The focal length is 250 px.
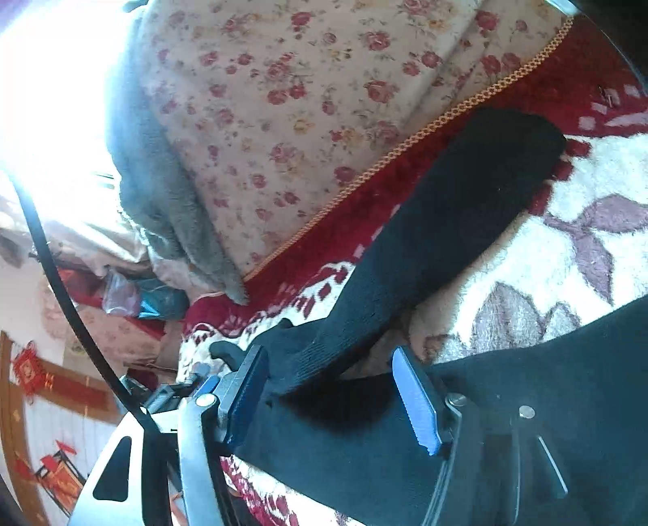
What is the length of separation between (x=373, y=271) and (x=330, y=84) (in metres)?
0.220

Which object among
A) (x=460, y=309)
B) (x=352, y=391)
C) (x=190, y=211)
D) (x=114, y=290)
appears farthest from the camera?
(x=114, y=290)

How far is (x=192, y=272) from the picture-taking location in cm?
62.4

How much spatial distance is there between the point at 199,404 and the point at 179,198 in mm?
477

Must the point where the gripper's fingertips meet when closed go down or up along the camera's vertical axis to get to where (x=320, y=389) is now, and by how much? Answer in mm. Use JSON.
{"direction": "down", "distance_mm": 58}

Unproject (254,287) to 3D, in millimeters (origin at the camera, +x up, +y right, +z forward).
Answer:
(-1, -158, 534)

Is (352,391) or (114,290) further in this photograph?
(114,290)

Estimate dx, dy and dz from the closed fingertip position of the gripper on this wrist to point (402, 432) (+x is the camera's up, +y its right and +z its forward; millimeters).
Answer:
(-58, 48, 7)

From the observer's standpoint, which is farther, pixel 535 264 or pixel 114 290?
pixel 114 290

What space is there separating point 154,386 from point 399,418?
5.553 ft

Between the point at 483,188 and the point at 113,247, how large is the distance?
1222 mm

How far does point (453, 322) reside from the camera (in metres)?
0.135

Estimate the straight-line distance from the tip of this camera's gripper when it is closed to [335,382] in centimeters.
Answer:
9.0

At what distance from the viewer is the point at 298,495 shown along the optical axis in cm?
19.8

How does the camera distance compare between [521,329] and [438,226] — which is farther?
[438,226]

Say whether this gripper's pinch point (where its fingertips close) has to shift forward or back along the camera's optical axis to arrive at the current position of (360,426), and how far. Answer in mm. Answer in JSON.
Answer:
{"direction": "forward", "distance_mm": 36}

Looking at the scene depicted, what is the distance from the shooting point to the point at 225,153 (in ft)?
1.104

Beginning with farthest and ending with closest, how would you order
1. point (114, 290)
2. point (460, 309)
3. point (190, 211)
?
point (114, 290), point (190, 211), point (460, 309)

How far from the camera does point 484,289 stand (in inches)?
4.97

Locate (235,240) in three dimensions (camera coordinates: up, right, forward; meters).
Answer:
(0.092, -0.183, 0.474)

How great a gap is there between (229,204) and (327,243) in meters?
0.210

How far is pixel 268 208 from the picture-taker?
37.6 cm

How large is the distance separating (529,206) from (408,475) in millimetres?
187

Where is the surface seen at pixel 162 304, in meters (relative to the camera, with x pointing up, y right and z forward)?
(-0.083, -0.764, 0.985)

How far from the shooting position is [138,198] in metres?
0.439

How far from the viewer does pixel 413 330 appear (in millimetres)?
161

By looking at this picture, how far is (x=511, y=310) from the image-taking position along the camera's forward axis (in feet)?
0.357
